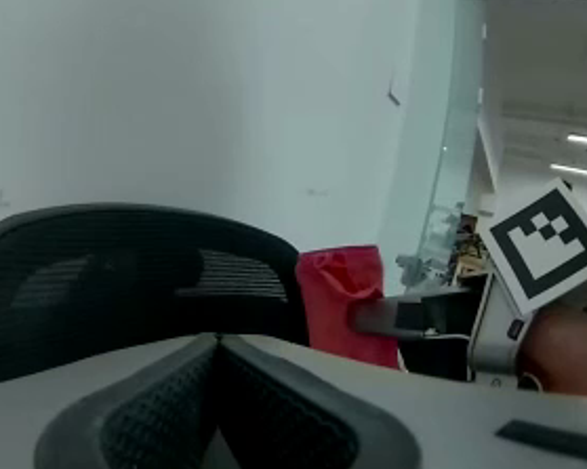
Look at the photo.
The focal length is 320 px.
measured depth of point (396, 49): 0.714 meters
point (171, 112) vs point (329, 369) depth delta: 0.212 meters
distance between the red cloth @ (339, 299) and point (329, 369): 0.182 meters
